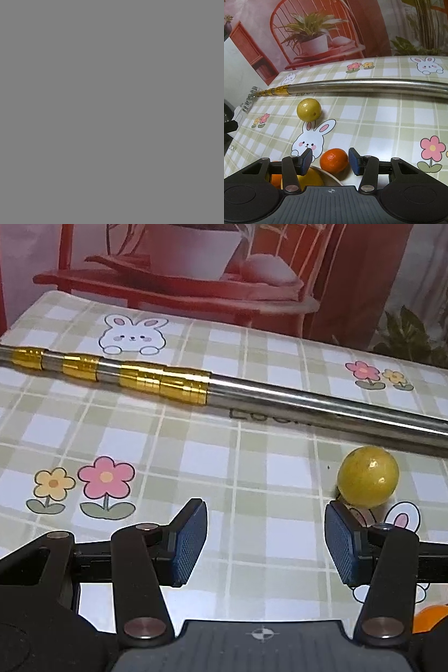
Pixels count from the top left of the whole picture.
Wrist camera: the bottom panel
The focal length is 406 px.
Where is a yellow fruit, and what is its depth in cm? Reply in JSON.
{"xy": [368, 483], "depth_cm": 26.8}
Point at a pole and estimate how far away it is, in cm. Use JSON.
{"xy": [381, 420], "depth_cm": 33.8}
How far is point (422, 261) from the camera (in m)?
0.571
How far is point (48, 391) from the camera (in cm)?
31.0
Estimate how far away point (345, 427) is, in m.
0.341
